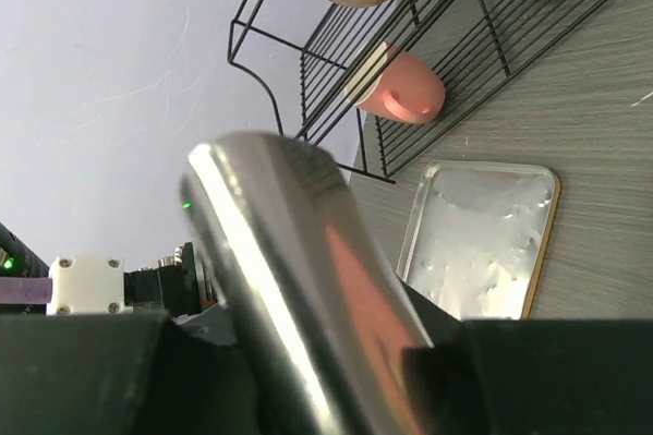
Input: Gripper needs to go left or right to reach the tray @ <481, 220>?
Output: right
Input: what's the forward distance to the tray @ <481, 220> from the fingertips along the tool axis
No need to be exact.
Output: 195 millimeters forward.
